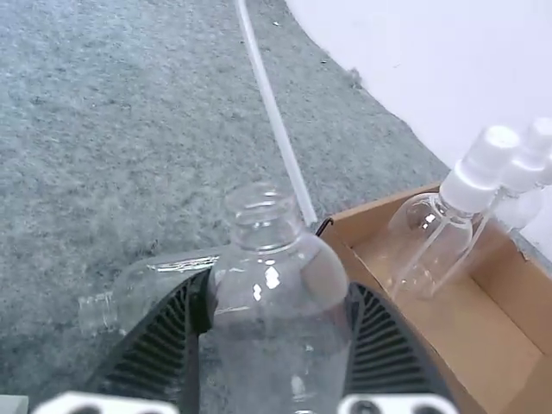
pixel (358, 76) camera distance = 55.7 cm
